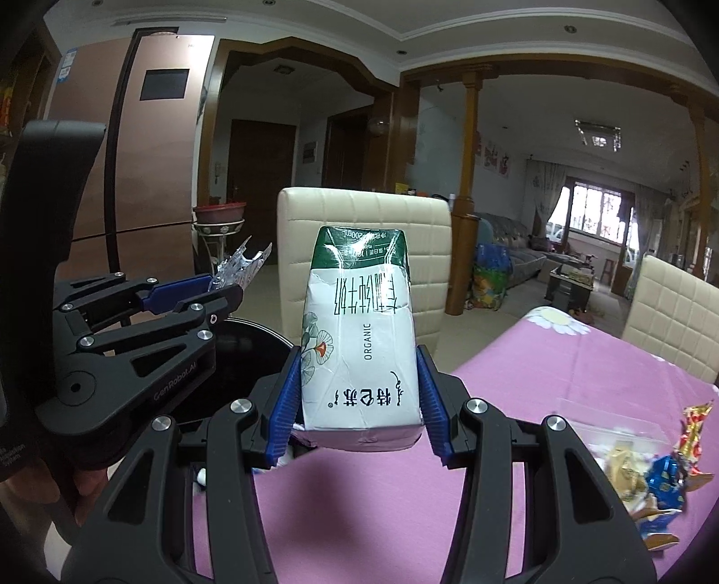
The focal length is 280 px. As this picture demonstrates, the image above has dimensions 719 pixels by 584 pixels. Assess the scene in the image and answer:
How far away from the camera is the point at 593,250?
3994mm

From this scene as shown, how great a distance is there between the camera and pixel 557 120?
255.9cm

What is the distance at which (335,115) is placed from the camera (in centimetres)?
310.5

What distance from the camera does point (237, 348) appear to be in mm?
307

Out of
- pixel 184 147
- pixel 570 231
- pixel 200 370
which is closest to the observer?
pixel 200 370

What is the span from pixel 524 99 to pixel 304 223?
3663 millimetres

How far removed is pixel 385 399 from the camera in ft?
0.305

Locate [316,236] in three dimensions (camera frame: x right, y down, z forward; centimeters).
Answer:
(-6.8, -8.2, 43.2)

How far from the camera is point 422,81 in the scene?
85.47 inches

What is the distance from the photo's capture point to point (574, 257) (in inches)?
158.87

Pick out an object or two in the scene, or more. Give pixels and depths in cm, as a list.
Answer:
- purple table [539, 360]: 33.4 cm

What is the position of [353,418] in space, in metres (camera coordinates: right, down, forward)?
(-0.002, 0.045, 0.089)

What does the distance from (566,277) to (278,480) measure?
135.68 inches

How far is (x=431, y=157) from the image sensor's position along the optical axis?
105.32 inches

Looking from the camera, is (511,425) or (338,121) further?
(338,121)

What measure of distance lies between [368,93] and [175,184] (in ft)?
7.320

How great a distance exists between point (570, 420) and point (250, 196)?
4170 mm

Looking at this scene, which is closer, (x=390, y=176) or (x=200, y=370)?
(x=200, y=370)
